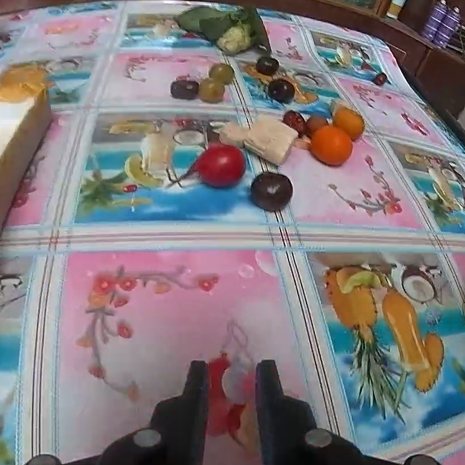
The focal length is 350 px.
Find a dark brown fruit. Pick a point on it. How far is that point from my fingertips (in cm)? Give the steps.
Where the fingertips would meet: pixel (229, 372), depth ≈ 13.1 cm
Dark brown fruit: pixel (271, 189), depth ≈ 21.7 cm
Ahead = object depth - fingertip depth = 21.7 - 13.1 = 8.6 cm
Right of the fingertips ≈ 2.7 cm
Down from the fingertips ≈ -9.4 cm
Distance = √(ahead² + right² + down²) = √(8.6² + 2.7² + (-9.4)²) = 13.0 cm
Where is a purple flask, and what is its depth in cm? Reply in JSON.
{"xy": [428, 34], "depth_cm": 100.0}
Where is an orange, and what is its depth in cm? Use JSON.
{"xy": [331, 146], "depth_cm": 25.6}
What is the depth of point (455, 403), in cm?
17.5
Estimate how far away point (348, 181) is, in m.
0.267
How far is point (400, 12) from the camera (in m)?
1.102
